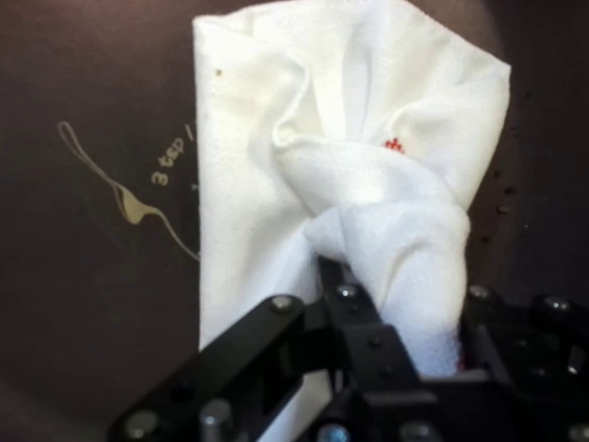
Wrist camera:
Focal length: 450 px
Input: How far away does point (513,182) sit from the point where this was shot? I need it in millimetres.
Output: 187 millimetres
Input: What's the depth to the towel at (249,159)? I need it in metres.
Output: 0.153 metres
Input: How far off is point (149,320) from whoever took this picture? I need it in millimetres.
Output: 182 millimetres
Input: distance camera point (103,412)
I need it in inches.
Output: 7.5 inches
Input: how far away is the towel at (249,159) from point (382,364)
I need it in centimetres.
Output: 8.6 centimetres
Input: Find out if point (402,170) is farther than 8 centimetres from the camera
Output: Yes
